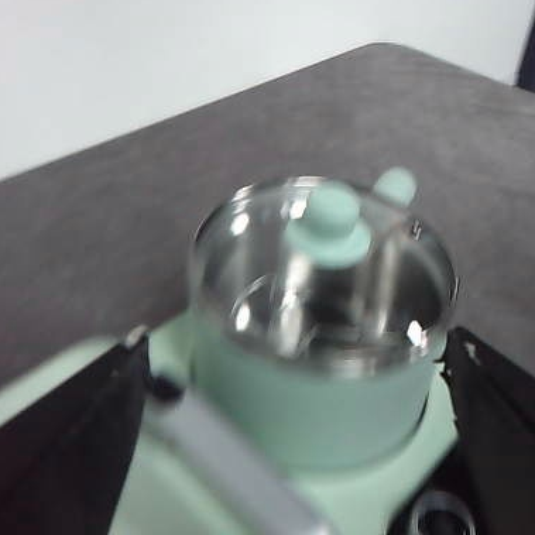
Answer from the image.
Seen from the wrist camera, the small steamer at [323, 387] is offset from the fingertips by 0.011 meters to the right.
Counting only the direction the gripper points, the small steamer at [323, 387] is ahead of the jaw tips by 0.160 meters.
